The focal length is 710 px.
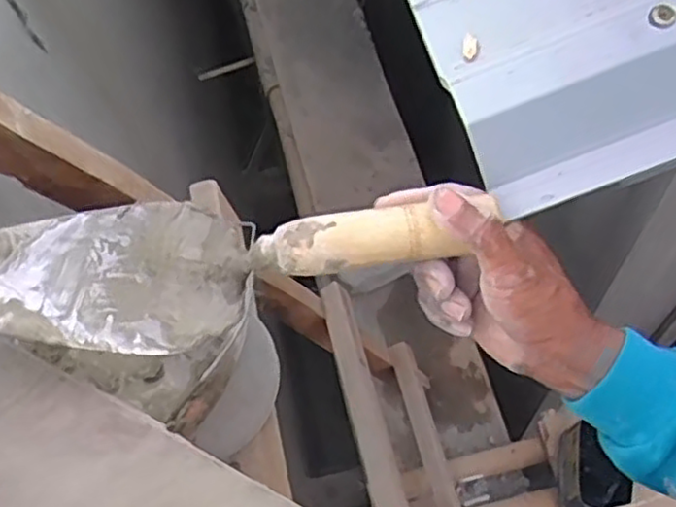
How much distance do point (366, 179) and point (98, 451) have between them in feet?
5.892

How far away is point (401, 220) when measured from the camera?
0.391 meters

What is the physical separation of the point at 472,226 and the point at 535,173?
0.065 m

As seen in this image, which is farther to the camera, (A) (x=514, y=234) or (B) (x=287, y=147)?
(B) (x=287, y=147)

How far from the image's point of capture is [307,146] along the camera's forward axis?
2083 mm

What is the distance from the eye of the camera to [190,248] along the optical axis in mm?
426

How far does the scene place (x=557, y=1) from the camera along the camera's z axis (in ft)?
1.408

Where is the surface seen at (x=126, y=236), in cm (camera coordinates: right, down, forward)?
(-12.4, -1.0, 42.0)

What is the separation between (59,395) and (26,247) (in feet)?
0.280

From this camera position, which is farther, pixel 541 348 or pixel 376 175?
pixel 376 175

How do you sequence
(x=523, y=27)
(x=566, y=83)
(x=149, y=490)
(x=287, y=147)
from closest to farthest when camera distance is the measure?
(x=149, y=490)
(x=566, y=83)
(x=523, y=27)
(x=287, y=147)

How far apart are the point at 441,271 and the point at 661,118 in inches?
5.92

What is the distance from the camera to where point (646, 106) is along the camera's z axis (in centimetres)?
39.3

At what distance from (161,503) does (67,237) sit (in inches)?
6.28

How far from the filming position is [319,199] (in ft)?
6.686

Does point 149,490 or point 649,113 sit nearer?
point 149,490

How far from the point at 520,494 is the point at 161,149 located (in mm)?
1059

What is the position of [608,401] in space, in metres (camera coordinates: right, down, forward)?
(0.155, 0.085, 0.402)

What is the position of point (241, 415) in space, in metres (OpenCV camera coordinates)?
(-0.091, 0.153, 0.672)

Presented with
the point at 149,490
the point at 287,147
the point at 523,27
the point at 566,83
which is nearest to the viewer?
the point at 149,490

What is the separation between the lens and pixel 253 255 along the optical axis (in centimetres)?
39.3

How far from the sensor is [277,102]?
2080mm

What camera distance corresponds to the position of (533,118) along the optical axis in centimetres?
40.0
